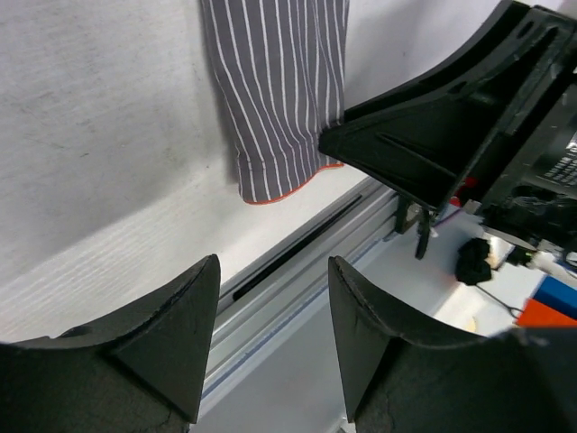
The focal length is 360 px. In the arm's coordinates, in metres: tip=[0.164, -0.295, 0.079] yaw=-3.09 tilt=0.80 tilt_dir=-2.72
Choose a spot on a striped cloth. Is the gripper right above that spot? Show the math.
Striped cloth: pixel (277, 50)
Where the gripper would land: (194, 200)
Gap right in the image ≈ 0.047 m
Gap up in the image ≈ 0.070 m
Image right, in the arm's axes = (cos(yaw), sin(yaw)) = (cos(-3.09), sin(-3.09)) = (-0.999, -0.052)
Image up, in the arm's axes = (-sin(yaw), cos(yaw)) = (0.052, -0.999)
Move = gap right × image right + gap up × image up = 0.047 × (-0.999, -0.052) + 0.070 × (0.052, -0.999) = (-0.043, -0.072) m
New position = tip + move = (0.164, -0.295) + (-0.043, -0.072) = (0.121, -0.367) m
Distance to move = √((-0.043)² + (-0.072)²) = 0.084 m
Lined up (within 0.02 m)? 0.084 ≥ 0.02, so no
